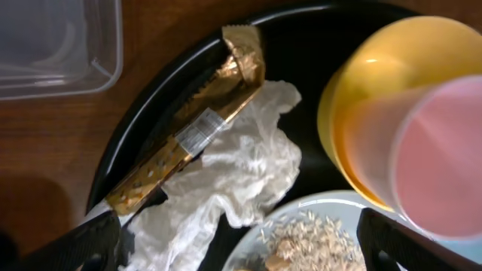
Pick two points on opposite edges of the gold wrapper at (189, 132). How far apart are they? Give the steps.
Actual size ~ 13.1 cm
Endpoints: (135, 211), (258, 33)
Size in the image = sqrt((258 - 135)**2 + (211 - 33)**2) = 216 px
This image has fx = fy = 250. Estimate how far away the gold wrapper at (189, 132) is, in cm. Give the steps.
Depth = focal length * actual size / size in the image = 250 * 13.1 / 216 = 15.2 cm
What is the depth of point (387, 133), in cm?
10.8
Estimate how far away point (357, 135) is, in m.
0.13
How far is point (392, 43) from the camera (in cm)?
15.2
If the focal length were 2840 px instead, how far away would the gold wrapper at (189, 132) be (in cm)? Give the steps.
Depth = focal length * actual size / size in the image = 2840 * 13.1 / 216 = 172.2 cm
